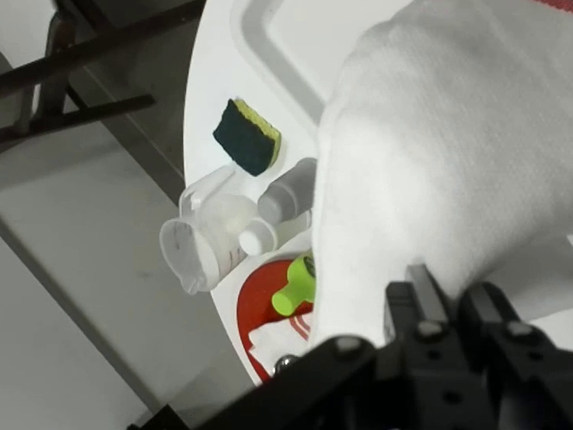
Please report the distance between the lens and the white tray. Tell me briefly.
The white tray lies at roughly 45.9 centimetres from the camera.

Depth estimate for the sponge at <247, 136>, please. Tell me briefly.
The depth of the sponge at <247, 136> is 55.4 centimetres.

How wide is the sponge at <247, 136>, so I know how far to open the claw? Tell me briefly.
To fit around the sponge at <247, 136>, the fingers should spread 7.0 centimetres.

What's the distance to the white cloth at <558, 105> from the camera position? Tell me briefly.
The camera sees the white cloth at <558, 105> at a depth of 16.3 centimetres.

